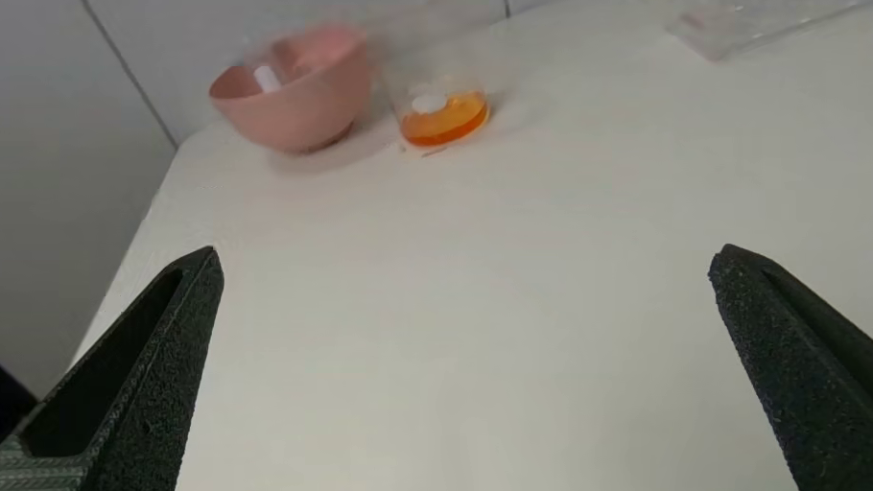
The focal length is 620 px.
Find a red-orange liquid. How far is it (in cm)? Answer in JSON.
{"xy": [434, 128], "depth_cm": 48.7}
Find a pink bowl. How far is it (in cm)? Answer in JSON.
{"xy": [294, 119], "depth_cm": 50.8}
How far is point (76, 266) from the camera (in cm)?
81.2
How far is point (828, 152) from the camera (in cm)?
33.4
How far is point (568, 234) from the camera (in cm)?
35.3
